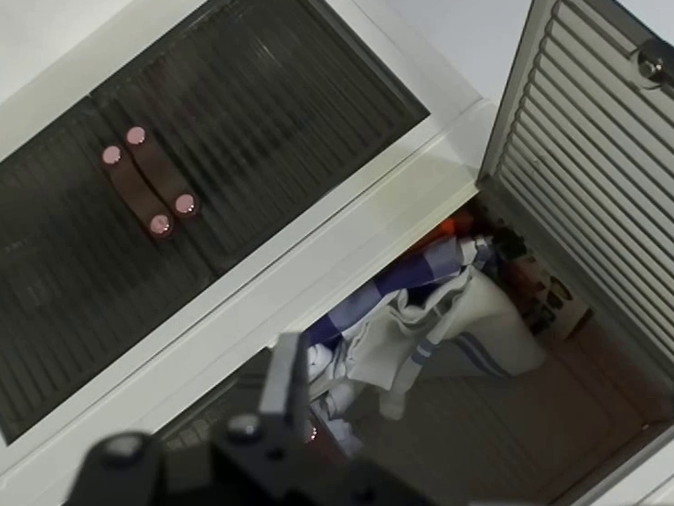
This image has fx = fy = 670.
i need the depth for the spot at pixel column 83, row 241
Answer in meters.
0.524 meters

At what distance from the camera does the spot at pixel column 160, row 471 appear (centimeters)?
10.2 centimeters

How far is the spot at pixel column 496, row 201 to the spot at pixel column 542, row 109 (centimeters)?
11.1 centimeters

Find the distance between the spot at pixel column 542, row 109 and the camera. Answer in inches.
14.2 inches

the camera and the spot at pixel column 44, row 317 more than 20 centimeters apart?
yes

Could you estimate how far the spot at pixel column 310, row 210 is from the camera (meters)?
0.487 meters

